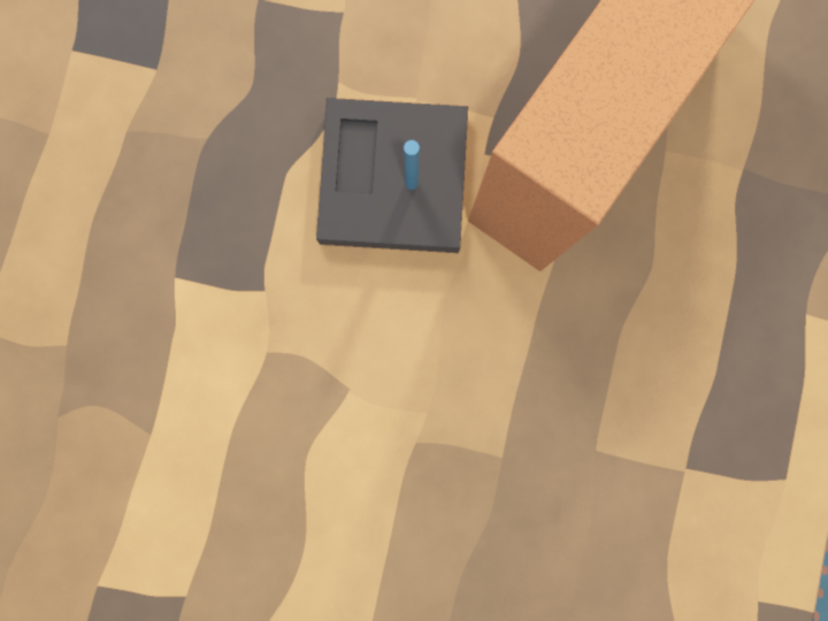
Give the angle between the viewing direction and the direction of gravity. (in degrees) 5
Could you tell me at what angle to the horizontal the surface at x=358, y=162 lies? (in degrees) 0
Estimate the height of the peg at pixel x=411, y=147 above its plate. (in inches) 2.6
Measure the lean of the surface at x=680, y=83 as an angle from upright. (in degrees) 90
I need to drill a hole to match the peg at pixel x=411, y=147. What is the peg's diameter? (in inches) 0.3
